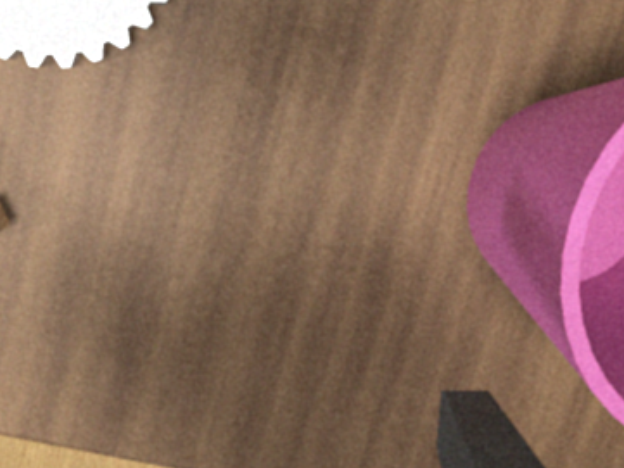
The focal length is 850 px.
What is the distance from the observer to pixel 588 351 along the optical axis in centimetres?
14.3

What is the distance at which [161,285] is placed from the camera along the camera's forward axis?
0.21 metres

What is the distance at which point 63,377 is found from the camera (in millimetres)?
214

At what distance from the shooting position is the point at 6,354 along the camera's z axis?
21.1 cm

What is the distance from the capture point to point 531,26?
0.707 ft

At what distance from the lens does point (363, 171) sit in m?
0.22

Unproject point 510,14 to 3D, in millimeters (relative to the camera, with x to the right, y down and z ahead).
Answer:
(49, -54, 214)

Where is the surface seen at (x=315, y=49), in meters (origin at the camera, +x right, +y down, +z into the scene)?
(0.001, -0.045, 0.209)

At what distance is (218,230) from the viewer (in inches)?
8.39

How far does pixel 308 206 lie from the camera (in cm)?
21.5

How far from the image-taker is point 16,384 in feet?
0.70
